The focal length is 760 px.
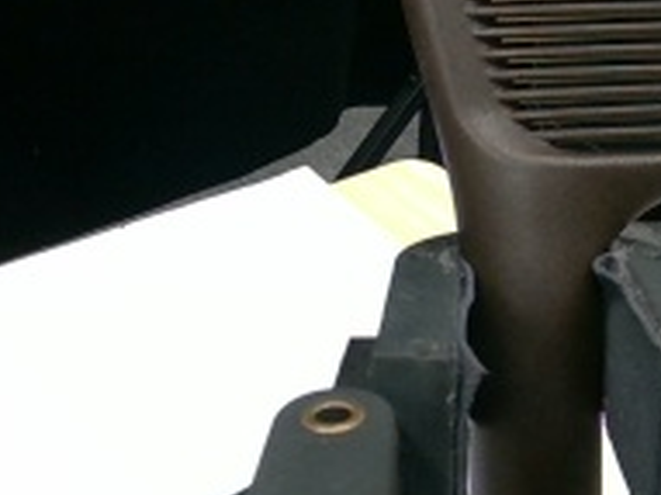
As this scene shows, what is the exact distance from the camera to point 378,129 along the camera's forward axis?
140.9 centimetres

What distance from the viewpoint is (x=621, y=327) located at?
8.3cm

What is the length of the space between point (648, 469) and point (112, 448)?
11.42 inches

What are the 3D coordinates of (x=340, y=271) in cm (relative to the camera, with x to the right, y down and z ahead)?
(0.7, 1.3, 41.9)

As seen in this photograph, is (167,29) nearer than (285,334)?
No

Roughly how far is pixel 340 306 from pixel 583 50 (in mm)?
313

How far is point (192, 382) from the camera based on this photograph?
0.358 m

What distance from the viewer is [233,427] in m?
0.336

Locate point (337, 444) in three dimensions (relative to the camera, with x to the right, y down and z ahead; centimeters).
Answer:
(0.1, 1.7, 6.6)

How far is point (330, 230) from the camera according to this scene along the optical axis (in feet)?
1.472

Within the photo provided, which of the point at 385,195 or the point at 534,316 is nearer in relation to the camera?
the point at 534,316

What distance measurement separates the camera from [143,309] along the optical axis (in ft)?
1.303

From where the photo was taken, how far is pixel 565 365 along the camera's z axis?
9.2cm

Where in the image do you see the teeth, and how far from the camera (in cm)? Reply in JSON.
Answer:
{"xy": [638, 19], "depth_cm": 8.9}

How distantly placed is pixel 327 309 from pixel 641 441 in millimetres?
322

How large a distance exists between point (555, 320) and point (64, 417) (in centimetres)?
29.6

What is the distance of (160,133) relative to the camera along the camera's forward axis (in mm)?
786

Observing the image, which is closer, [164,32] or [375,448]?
[375,448]
